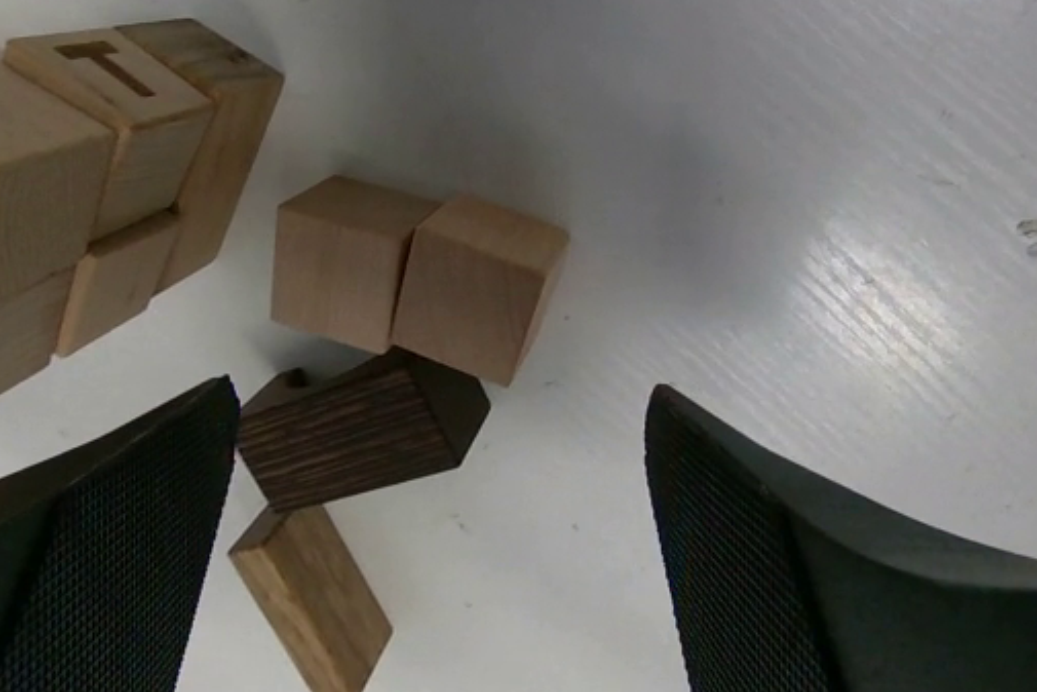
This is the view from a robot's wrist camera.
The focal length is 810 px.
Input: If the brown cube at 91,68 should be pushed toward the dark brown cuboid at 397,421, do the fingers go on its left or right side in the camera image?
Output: left
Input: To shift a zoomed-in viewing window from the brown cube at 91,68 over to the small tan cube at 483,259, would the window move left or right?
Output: right
